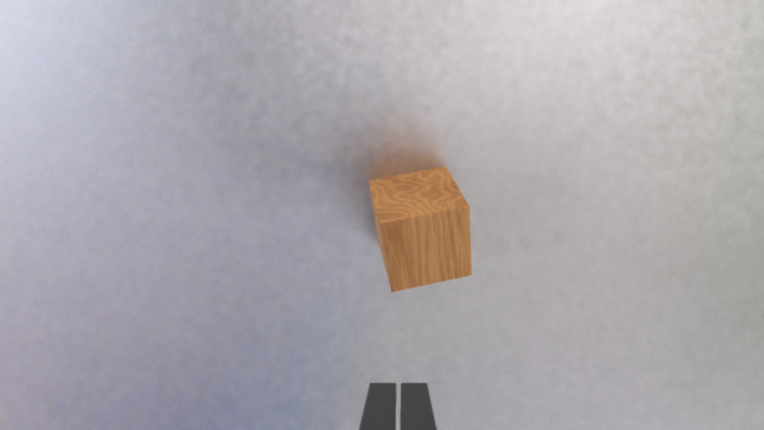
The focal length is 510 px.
TCP delta to the block: right by 0.8 cm; up by 1.2 cm; forward by 6.7 cm
the surface at (19, 188) left-right offset relative to the gripper: left by 12.5 cm
fingertip-to-surface at (70, 89) lateral offset: left by 9.9 cm
the surface at (70, 89) vertical alignment error from the gripper's centerline, hand camera: up by 5.8 cm
viewer distance to the surface at (70, 89): 15.3 cm
